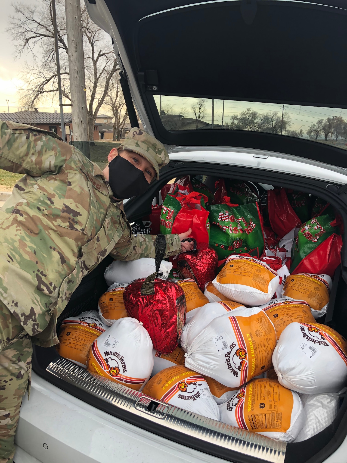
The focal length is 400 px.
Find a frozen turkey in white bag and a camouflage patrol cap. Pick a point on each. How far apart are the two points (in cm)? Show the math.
Frozen turkey in white bag: pixel (233, 346), depth ≈ 128.4 cm
Camouflage patrol cap: pixel (146, 148), depth ≈ 148.4 cm
Offset across the image ≈ 74.3 cm
Depth offset = 148.4 − 128.4 = 20.0 cm
Straight-line distance = √(offset across the image² + depth offset²) = √(74.3² + 20.0²) = 76.9 cm
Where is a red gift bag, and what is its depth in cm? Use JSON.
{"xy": [193, 216], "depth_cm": 190.1}
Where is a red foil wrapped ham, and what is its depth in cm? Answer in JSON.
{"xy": [158, 310], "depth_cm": 141.4}
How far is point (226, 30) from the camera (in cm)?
144.8
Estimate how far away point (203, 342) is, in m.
1.323
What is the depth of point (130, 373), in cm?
125.2
